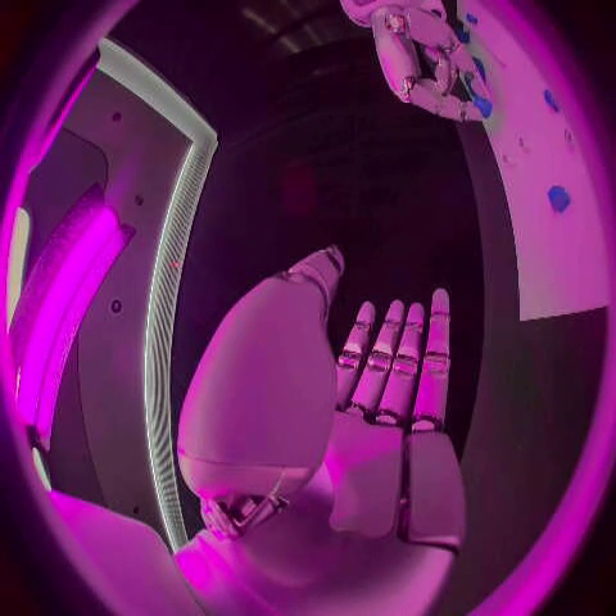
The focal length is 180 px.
(1) quick check: the spot at pixel (190,216) or the spot at pixel (259,171) closer to cam?
Solution: the spot at pixel (259,171)
(2) quick check: the spot at pixel (252,203) or the spot at pixel (180,195) closer to cam?
Solution: the spot at pixel (252,203)
(3) What distance separates the spot at pixel (259,171) from the spot at pixel (252,203)?
Solution: 19.9 centimetres
(4) distance camera the spot at pixel (214,211)
Solution: 102.7 centimetres
(5) i need the depth for the spot at pixel (222,207)
Solution: 99.8 centimetres
(6) What's the range from the camera to the spot at pixel (245,166)?
Solution: 98.6 centimetres
(7) The spot at pixel (245,166) to the spot at pixel (180,195), how far?
Solution: 58.6 centimetres
(8) What distance separates the spot at pixel (214,211) from the spot at pixel (190,216)?
Solution: 27.6 centimetres
